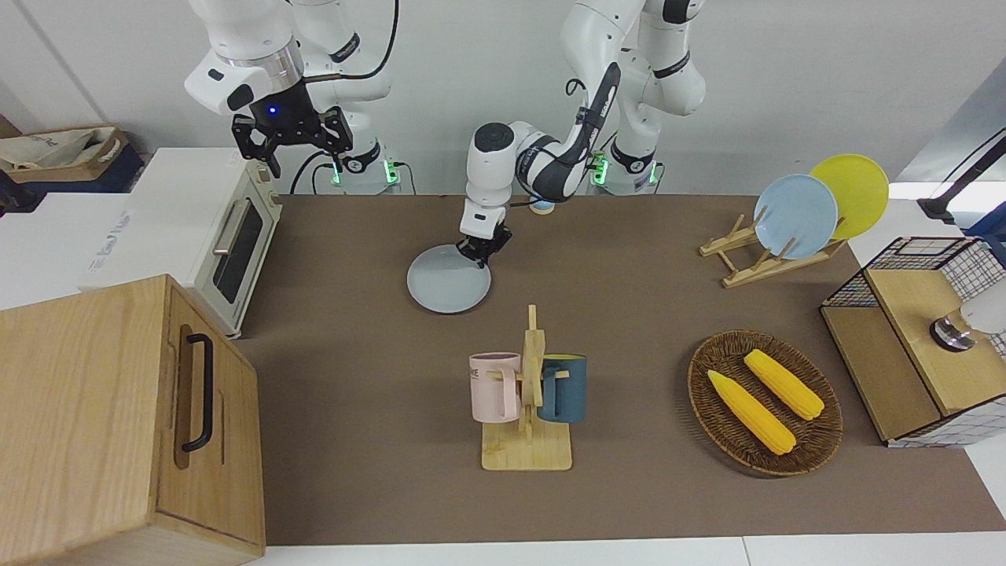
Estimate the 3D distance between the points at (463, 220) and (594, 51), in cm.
37.0
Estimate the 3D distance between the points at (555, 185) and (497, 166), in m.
0.11
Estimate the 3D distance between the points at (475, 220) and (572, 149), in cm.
21.8
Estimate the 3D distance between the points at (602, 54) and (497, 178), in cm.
27.1
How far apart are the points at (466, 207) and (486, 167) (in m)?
0.11
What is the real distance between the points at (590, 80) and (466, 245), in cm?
40.2
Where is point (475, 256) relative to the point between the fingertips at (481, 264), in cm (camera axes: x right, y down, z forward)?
-1.0, -1.5, -5.0
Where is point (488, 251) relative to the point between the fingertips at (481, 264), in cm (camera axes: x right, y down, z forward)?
1.8, -2.6, -4.9
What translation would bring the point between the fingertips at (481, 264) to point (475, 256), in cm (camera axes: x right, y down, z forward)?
-1.1, -1.5, -6.2
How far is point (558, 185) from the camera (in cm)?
86.1
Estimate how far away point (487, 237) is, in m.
0.91
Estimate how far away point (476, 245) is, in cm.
102.7
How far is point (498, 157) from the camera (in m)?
0.82
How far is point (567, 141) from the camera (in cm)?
85.5
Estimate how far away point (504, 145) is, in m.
0.82
